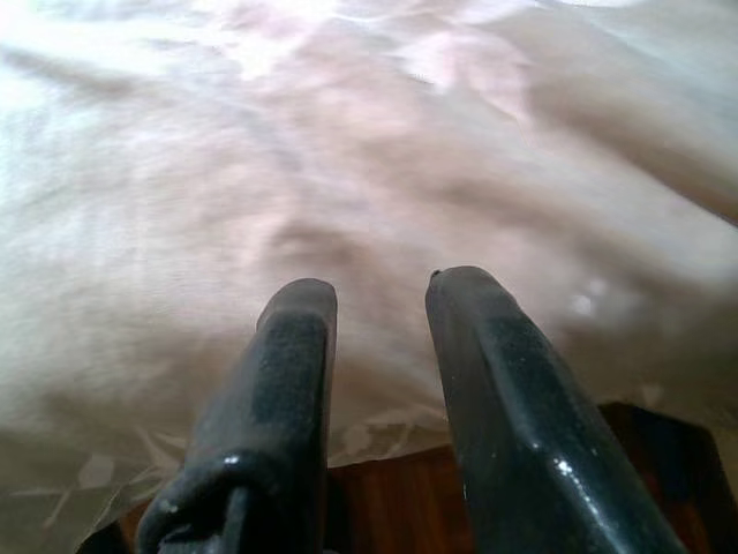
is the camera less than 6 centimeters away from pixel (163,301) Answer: no
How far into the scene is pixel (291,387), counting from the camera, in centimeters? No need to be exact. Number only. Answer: 6
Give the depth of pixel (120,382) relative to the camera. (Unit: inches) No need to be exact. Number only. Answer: 5
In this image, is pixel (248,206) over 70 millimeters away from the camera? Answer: yes
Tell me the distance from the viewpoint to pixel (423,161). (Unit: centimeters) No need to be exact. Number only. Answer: 16
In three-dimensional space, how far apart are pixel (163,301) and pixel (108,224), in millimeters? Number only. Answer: 29
